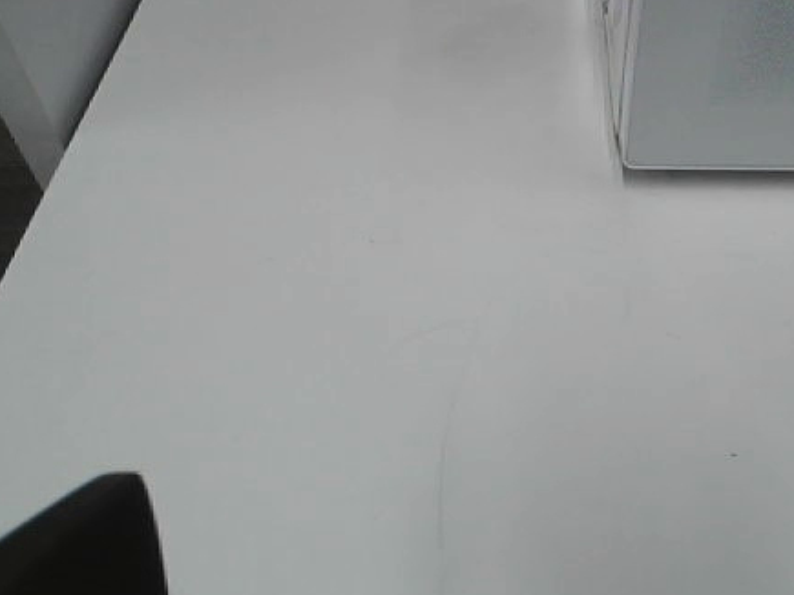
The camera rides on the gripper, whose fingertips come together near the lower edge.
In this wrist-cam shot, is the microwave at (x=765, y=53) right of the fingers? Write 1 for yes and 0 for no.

1

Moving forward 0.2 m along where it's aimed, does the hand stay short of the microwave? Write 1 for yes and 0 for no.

1

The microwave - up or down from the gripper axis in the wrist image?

Up.

